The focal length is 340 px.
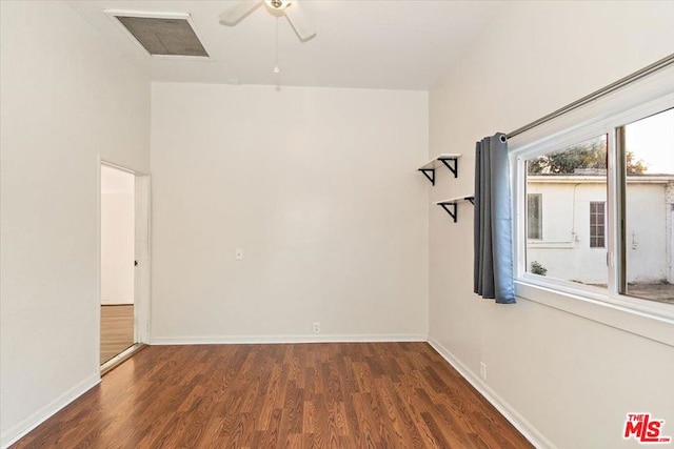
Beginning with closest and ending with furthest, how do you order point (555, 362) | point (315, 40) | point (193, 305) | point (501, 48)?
point (555, 362), point (501, 48), point (315, 40), point (193, 305)

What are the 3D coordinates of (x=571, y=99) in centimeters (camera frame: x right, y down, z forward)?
(129, -69, 187)

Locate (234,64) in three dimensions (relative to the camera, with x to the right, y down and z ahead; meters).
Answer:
(-1.07, -1.67, 3.55)

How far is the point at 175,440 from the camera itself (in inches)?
86.0

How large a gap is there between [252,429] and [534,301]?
205cm

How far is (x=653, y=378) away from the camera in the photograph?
1404 millimetres

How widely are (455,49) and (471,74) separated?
0.31 m

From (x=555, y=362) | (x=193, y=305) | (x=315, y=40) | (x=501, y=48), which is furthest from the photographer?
(x=193, y=305)

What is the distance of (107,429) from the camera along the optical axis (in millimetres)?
2307

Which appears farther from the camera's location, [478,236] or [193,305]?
[193,305]

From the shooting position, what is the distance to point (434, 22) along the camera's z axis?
278 cm

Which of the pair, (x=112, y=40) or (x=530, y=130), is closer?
(x=530, y=130)

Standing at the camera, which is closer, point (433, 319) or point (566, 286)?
point (566, 286)

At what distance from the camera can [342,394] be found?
9.09ft

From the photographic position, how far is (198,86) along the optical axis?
13.3 ft

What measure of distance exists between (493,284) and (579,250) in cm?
60

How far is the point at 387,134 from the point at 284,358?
285cm

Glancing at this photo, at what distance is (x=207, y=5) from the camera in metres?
2.58

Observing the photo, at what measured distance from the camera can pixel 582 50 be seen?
1.79m

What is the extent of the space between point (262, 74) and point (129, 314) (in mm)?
4158

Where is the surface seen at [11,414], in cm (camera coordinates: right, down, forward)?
(-205, 120, 214)

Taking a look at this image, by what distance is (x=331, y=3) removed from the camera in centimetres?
255

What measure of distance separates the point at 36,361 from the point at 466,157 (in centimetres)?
373
